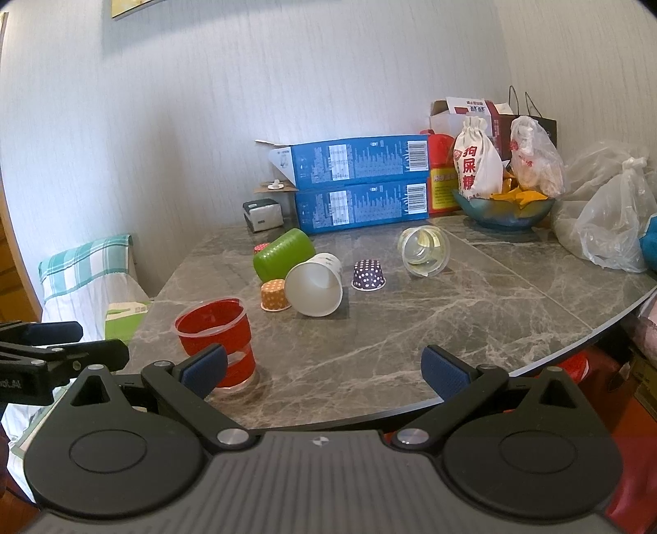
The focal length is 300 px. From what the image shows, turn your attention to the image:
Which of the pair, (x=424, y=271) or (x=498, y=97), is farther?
(x=498, y=97)

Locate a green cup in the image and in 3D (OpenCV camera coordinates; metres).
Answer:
(283, 255), at (-0.059, -0.026, 0.462)

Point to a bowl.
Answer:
(505, 214)

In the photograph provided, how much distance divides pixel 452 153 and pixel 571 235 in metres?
0.39

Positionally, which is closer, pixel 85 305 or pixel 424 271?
pixel 424 271

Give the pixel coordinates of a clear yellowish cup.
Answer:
(425, 251)

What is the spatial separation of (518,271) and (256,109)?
795mm

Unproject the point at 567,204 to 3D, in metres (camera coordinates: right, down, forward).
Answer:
(0.493, -0.136, 0.462)

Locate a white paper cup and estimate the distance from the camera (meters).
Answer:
(316, 288), 0.372 meters

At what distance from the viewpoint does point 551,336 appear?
10.53 inches

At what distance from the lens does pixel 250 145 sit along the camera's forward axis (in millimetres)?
839

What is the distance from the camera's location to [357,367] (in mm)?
290

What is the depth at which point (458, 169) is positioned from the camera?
1.961 feet

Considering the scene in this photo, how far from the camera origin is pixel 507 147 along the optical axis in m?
0.79

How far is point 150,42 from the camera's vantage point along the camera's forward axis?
647mm

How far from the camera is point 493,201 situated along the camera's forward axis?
51.3cm

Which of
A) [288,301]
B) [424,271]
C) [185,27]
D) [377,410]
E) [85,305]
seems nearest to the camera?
[377,410]

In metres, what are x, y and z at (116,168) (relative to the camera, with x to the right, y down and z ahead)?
(-0.675, -0.339, 0.790)

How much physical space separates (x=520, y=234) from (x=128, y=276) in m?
1.06

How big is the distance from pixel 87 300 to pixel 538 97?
5.469 feet

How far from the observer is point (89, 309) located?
788 mm
